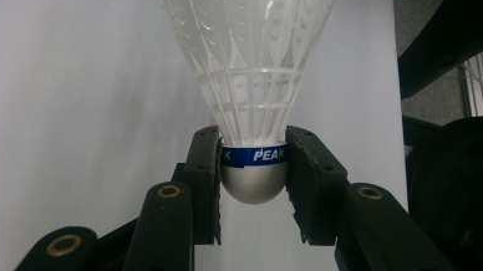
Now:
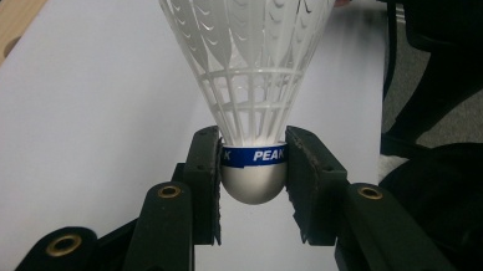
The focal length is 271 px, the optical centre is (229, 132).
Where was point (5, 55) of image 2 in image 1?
out of view
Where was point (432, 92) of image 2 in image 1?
[440, 46]
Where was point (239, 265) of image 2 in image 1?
out of view
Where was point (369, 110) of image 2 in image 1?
[378, 89]
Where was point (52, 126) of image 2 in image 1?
out of view
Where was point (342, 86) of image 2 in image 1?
[330, 47]
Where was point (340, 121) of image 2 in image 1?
[333, 117]
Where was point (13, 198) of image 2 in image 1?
out of view
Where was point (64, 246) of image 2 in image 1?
on the gripper
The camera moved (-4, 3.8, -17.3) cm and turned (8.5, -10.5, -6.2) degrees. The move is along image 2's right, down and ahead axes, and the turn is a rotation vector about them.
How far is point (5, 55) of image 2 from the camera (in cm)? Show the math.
Match in image 1: out of view, so can't triangulate
Depth ≈ 40.0 cm
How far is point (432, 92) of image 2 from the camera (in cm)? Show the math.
Match in image 1: (440, 46)
Lens distortion: small
Without the rotation = (440, 46) rotated by (-8.5, 10.5, 6.2) degrees = (532, 106)
Disparity in x = 532 − 432 = 100 px
Pixels from centre = 532 − 229 = 303 px
Depth = (focal length × move right − pixels from centre × move ahead) ÷ disparity = (271 × (-4) − 303 × (-17.3)) ÷ 100 = (-1084 − (-5241.9)) ÷ 100 = 4157.9 ÷ 100 = 41.6 cm
